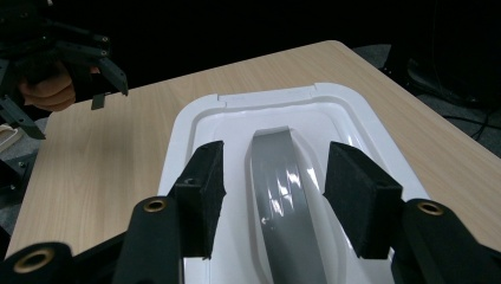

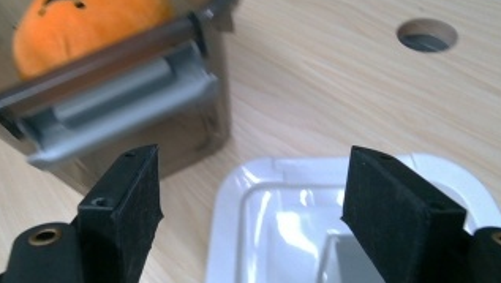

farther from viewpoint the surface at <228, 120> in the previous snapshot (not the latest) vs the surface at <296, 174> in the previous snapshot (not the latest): surface at <228, 120> in the previous snapshot (not the latest)
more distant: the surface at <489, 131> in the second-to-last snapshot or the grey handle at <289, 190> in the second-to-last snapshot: surface at <489, 131> in the second-to-last snapshot
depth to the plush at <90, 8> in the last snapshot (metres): 0.217
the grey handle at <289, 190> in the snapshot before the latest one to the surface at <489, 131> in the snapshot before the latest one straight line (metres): 1.630
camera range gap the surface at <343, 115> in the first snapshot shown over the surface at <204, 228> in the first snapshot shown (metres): 0.153
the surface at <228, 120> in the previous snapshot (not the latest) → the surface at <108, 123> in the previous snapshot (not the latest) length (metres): 0.302
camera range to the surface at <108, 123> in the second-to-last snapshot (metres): 0.435
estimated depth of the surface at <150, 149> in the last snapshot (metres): 0.094
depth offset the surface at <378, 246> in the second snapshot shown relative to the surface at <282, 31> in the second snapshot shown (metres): -0.261
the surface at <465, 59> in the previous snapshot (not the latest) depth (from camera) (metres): 1.285
